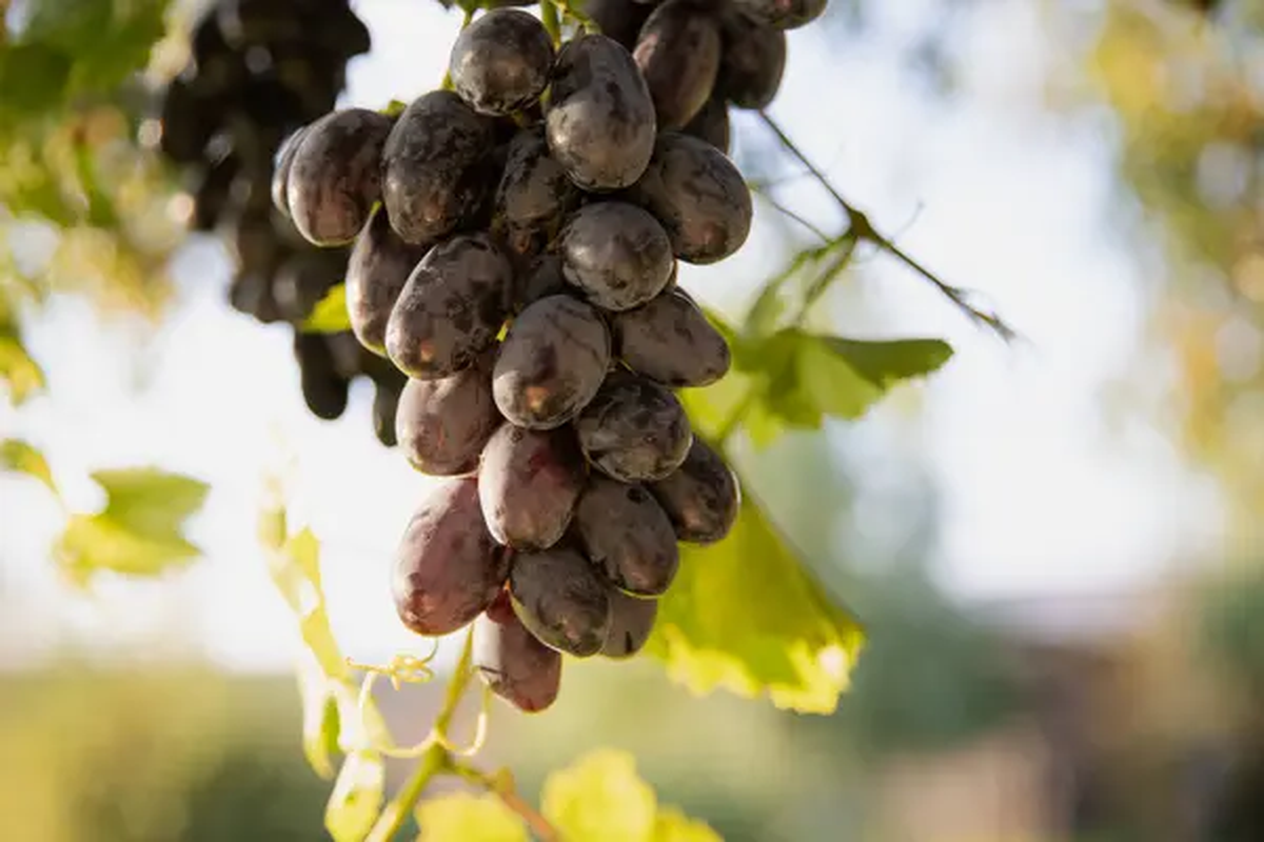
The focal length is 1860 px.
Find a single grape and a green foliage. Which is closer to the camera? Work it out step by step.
Single grape: pixel (447, 563), depth ≈ 30.3 cm
Green foliage: pixel (133, 527), depth ≈ 43.5 cm
Comparison: 30.3 < 43.5
Closer: single grape
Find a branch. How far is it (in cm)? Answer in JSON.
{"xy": [885, 243], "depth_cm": 35.5}
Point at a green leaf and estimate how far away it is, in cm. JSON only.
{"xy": [755, 622], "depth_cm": 41.4}
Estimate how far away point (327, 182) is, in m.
0.307
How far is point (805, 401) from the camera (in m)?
0.401
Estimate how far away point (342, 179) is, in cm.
30.8
